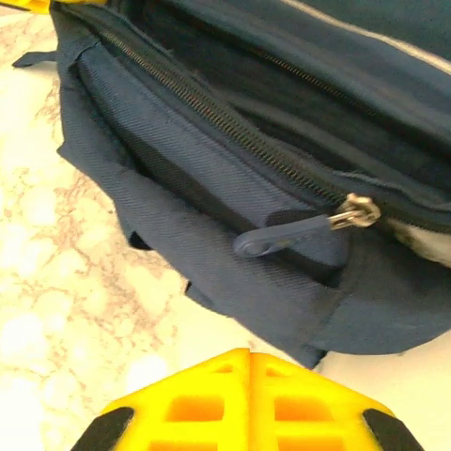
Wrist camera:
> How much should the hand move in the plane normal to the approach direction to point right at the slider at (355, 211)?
3.2 centimeters to the right, 2.9 centimeters up
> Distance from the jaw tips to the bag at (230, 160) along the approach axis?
5.0 centimeters
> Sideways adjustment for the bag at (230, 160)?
0.7 centimeters to the left
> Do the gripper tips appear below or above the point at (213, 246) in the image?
below
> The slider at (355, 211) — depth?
11.3 centimeters
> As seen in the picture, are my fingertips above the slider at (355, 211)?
no
